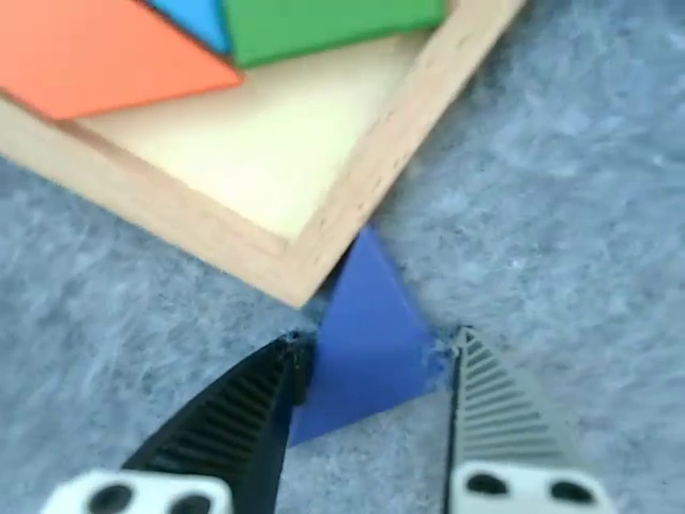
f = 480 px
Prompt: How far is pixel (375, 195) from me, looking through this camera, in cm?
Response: 9.8 centimeters

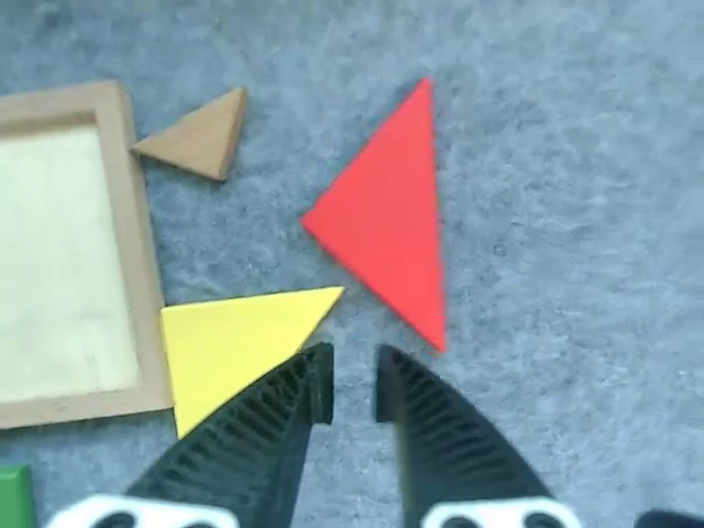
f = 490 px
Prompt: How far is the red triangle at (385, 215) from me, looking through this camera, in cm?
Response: 17.0 centimeters

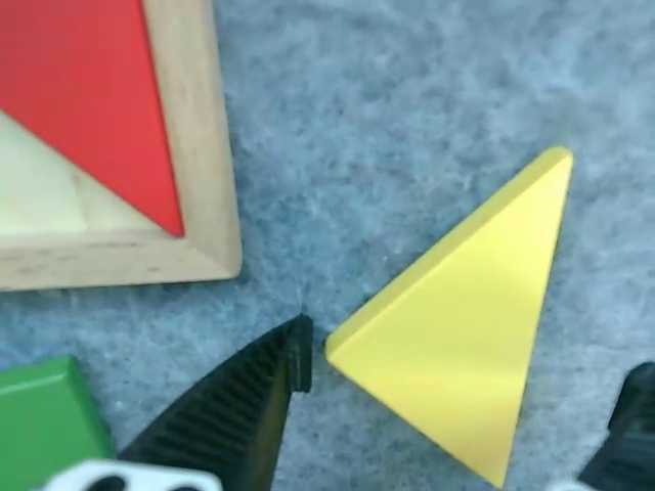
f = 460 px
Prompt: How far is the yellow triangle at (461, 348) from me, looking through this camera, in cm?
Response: 10.5 centimeters

